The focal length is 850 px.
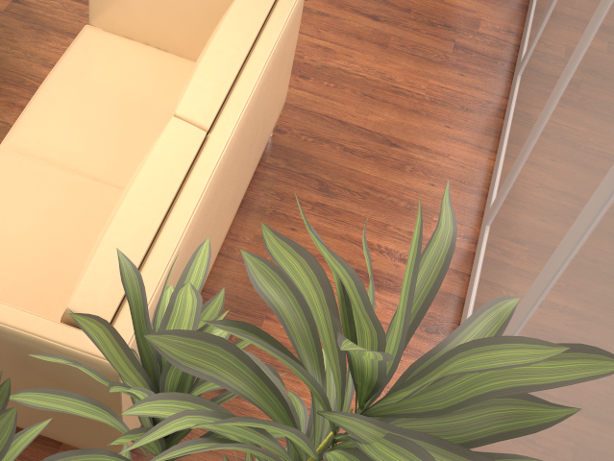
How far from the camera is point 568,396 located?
1.78m

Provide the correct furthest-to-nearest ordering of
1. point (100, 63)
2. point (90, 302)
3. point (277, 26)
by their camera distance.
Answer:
point (100, 63) > point (277, 26) > point (90, 302)

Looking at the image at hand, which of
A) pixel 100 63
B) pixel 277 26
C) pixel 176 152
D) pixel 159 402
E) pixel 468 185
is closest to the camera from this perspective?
pixel 159 402

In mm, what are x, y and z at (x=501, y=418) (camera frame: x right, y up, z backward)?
(252, -245, -1097)

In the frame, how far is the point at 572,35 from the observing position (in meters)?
3.21

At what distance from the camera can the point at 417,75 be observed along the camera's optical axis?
434 cm

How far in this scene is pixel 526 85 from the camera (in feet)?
12.9

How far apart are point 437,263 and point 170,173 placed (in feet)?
5.10

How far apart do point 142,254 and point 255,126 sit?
900 millimetres

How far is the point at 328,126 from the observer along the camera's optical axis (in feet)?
13.2

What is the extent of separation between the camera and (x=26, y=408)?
2.53m

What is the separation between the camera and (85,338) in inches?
87.1

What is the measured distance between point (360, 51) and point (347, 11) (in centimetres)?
31

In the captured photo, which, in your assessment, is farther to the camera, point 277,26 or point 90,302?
point 277,26

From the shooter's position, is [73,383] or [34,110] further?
[34,110]

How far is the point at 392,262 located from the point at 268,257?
524 millimetres

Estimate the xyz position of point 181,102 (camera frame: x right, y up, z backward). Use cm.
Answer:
(-41, 41, -276)

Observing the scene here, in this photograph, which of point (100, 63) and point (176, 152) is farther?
point (100, 63)

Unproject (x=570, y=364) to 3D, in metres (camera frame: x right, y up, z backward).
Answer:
(0.33, -0.17, -1.05)

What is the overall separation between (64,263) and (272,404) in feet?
5.68

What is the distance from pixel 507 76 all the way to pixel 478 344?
3.63 meters

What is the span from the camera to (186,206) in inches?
100

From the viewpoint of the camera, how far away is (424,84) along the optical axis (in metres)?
4.31
